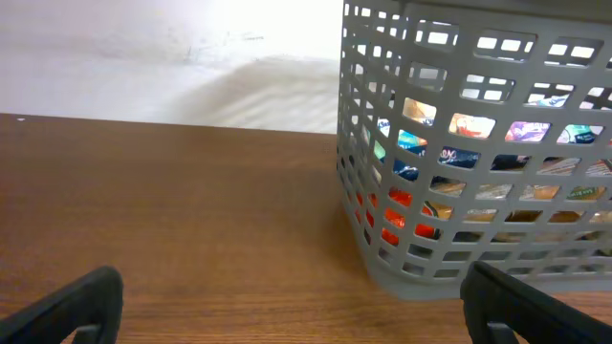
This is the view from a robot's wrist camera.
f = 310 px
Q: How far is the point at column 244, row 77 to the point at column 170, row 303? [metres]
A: Around 0.411 m, point to point.
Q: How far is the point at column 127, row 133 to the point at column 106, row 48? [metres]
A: Around 0.145 m, point to point.
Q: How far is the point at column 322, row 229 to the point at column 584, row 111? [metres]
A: Around 0.266 m, point to point.
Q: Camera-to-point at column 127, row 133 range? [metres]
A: Approximately 0.546 m.
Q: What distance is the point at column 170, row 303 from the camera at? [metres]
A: Looks like 0.271 m.
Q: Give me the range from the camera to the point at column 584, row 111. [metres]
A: 0.173 m, roughly.
